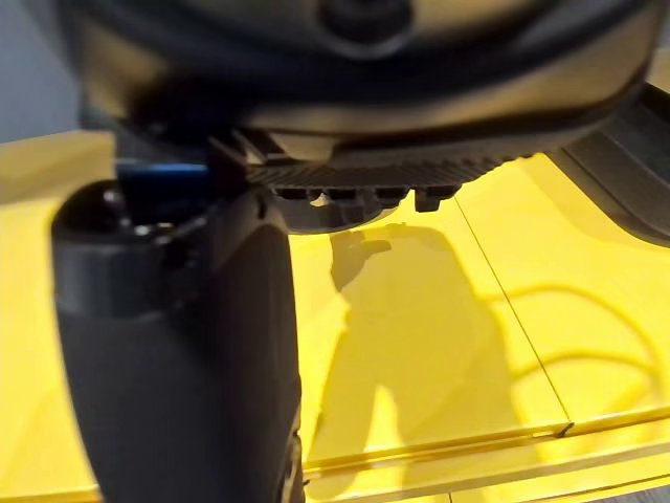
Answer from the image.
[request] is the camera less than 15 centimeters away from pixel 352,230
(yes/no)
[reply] No
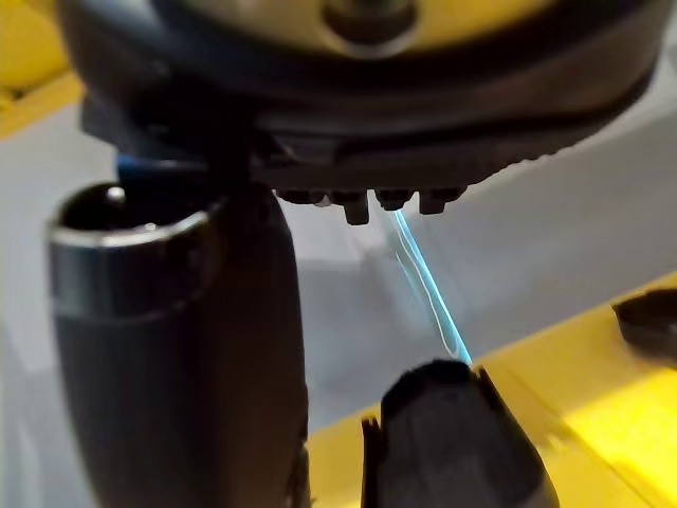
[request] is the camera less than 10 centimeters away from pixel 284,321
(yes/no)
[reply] Yes
